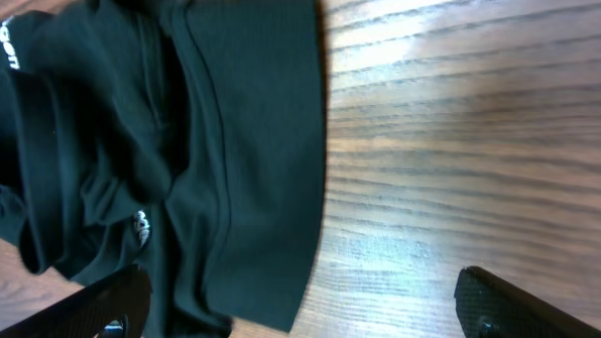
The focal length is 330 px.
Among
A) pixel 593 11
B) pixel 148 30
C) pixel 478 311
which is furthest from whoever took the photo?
pixel 148 30

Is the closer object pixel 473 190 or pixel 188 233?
pixel 473 190

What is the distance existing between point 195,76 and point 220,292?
0.126 m

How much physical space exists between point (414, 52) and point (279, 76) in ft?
0.192

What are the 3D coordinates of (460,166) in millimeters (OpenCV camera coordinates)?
(70, -1, 142)

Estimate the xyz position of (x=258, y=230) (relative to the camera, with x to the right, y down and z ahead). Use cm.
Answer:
(-2.4, 3.5, 18.9)

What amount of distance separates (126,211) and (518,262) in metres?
0.197

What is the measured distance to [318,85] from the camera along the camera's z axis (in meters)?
0.145

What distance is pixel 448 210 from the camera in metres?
0.151

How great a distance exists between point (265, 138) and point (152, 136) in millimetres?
55

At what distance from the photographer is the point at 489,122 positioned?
132mm

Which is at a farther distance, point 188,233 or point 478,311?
point 188,233

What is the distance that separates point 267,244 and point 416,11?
13.8cm

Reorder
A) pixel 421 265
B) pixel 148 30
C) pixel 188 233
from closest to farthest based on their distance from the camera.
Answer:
pixel 148 30, pixel 421 265, pixel 188 233

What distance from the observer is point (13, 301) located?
1.247 ft

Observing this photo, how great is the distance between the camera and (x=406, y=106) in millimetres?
143

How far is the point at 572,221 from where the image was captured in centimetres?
13.2

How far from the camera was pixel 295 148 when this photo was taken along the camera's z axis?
164 mm

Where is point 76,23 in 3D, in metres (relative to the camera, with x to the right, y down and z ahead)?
(-0.107, -0.069, 0.154)

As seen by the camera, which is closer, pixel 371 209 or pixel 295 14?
pixel 295 14

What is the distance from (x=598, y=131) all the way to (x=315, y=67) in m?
0.110

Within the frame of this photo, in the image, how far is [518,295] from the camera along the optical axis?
7.2cm

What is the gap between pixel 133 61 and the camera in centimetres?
14.3
